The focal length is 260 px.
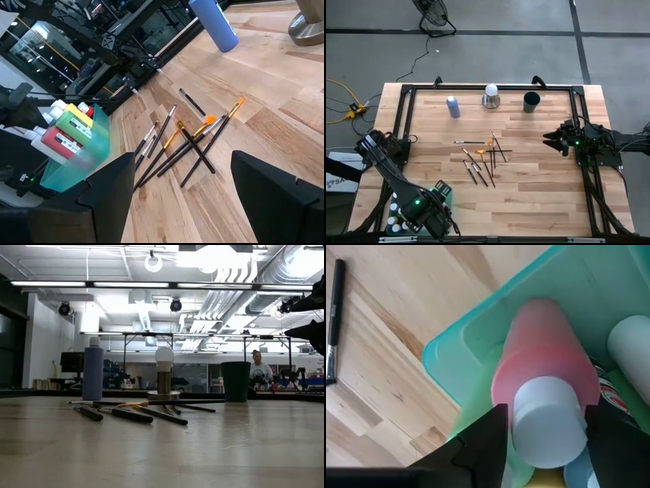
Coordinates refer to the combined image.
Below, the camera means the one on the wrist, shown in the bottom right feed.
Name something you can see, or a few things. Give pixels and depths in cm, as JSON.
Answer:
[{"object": "teal bin", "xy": [617, 287], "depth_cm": 21.2}, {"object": "pink bottle", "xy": [542, 368], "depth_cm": 10.5}]

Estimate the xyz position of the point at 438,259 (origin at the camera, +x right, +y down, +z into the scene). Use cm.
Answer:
(-4.2, -9.3, 23.3)

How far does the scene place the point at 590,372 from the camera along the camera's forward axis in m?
0.103

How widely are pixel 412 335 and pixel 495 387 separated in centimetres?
17.5

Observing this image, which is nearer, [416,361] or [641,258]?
[641,258]

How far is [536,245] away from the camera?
0.701 ft

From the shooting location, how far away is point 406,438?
31.6 cm

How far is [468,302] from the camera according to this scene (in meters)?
0.242

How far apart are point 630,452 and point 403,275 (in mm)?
237

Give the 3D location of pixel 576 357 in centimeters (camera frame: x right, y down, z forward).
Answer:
(3.7, -0.4, 10.2)

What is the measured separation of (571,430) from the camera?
86 millimetres

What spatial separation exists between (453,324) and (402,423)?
0.452 feet

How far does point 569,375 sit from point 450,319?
0.169 meters

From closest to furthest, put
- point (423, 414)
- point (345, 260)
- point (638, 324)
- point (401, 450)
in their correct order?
1. point (638, 324)
2. point (345, 260)
3. point (423, 414)
4. point (401, 450)

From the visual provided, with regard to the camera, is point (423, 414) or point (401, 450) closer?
point (423, 414)

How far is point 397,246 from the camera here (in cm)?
23.5

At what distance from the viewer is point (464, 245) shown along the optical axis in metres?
0.224

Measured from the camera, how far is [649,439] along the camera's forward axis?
0.067 meters
